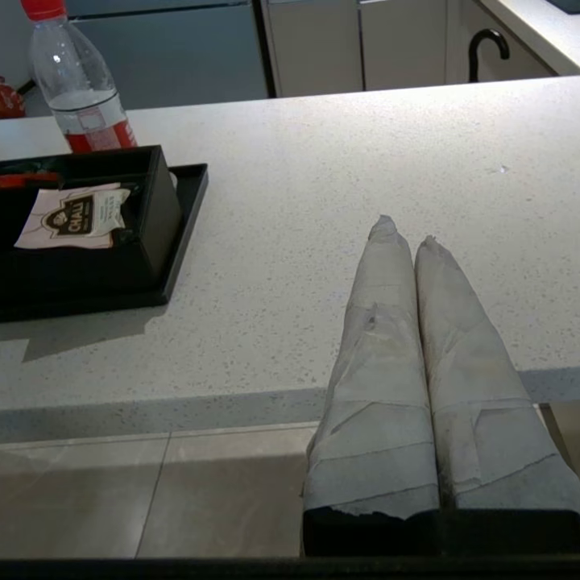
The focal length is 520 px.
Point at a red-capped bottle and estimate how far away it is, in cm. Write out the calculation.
Pixel: (70, 71)
Edge pixels: (42, 91), (103, 60)
Size in pixels = √((103 - 42)² + (91 - 60)²) = 68 px
Real size ≈ 6.4 cm
Distance = focal length · real size / size in pixels = 520 · 6.4 / 68 = 48.9 cm
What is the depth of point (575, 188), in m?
0.56
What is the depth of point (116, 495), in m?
1.31
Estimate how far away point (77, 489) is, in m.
1.33
